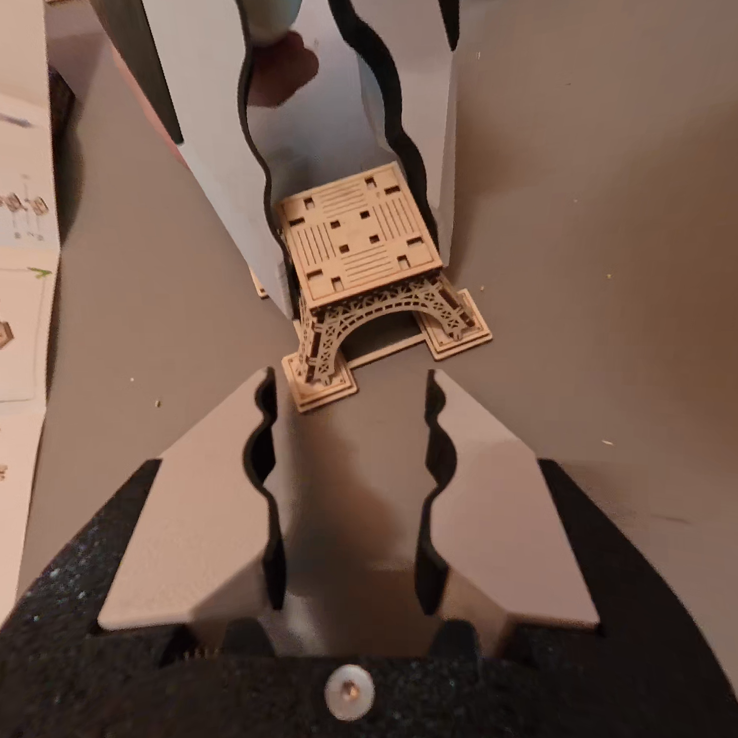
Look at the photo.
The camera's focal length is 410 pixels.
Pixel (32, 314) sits 0.185 metres from the camera.
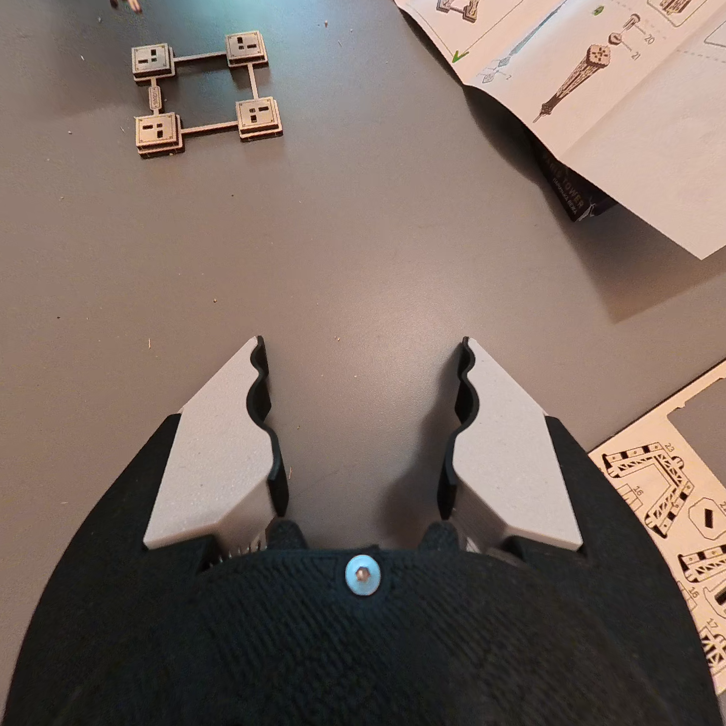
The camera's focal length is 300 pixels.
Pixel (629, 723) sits 0.037 metres from the camera.
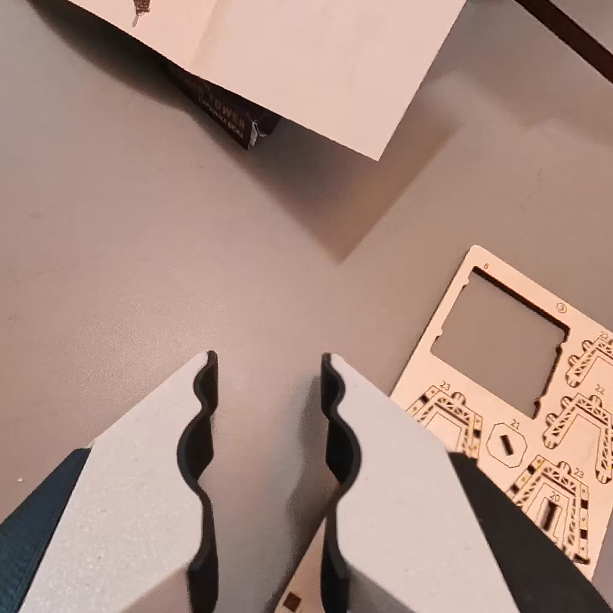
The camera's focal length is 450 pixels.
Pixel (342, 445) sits 0.099 metres from the camera.
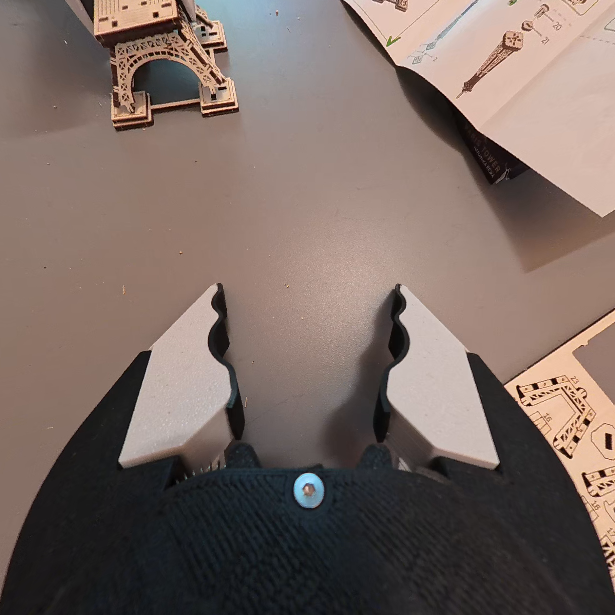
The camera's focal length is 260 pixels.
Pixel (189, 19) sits 0.160 metres from the camera.
